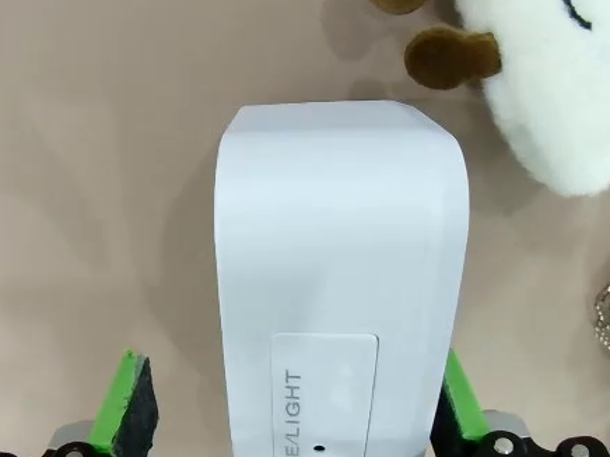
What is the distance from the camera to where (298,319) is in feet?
0.297

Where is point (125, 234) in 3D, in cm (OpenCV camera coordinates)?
(-5.9, 0.2, 15.9)

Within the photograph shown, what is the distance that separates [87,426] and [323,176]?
3.02 inches

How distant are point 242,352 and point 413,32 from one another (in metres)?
0.105

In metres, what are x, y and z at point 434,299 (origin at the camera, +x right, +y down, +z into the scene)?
(0.024, 0.013, 0.091)

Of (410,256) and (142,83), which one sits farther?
(142,83)

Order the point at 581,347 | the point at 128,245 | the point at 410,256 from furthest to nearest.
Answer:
the point at 581,347, the point at 128,245, the point at 410,256

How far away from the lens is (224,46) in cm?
14.0

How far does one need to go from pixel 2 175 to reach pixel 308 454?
0.131m

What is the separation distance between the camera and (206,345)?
177 mm

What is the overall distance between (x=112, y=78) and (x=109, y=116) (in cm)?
1.2

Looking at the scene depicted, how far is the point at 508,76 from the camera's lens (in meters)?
0.118

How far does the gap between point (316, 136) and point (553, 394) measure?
18.0 cm

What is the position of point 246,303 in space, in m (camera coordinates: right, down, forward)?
(-0.010, 0.013, 0.089)

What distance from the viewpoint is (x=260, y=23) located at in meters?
0.138

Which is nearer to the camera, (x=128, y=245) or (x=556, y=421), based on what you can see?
(x=128, y=245)

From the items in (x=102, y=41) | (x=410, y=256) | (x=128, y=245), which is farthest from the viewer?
(x=128, y=245)

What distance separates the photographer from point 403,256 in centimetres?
8.7

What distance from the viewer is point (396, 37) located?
0.142 metres

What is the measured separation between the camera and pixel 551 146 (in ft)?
0.402

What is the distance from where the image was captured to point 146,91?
14.3 cm

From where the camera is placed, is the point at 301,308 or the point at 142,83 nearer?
the point at 301,308

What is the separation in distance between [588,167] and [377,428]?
88 millimetres
